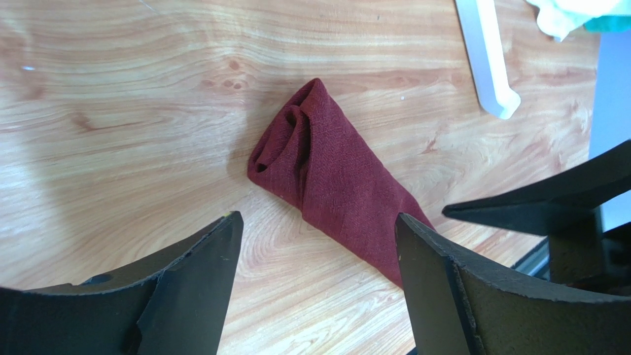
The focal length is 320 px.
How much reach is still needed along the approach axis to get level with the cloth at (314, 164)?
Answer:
5.0 centimeters
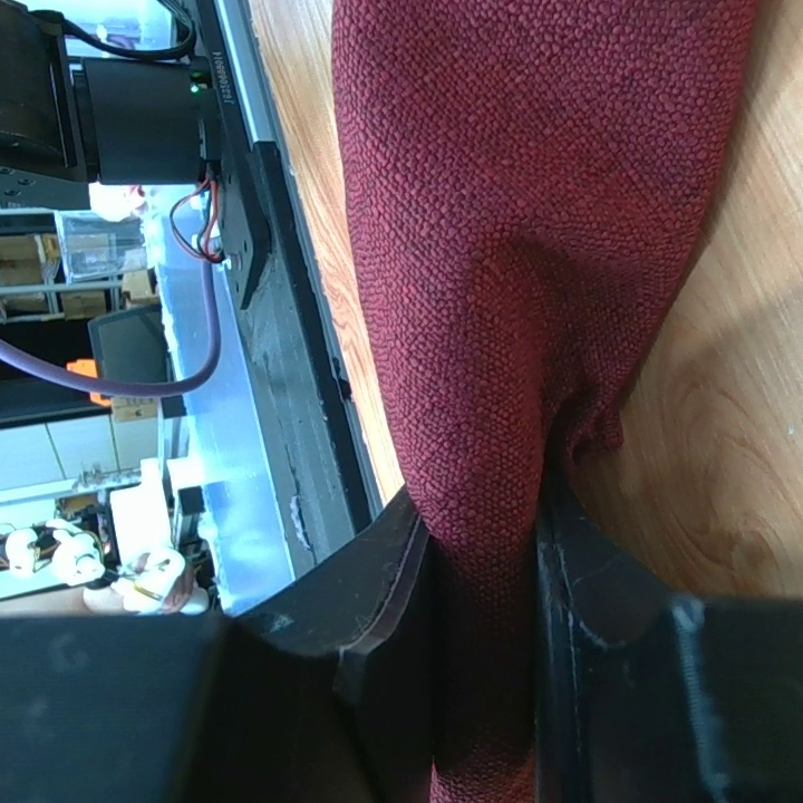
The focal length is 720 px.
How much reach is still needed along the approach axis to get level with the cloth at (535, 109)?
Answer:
1.2 centimeters
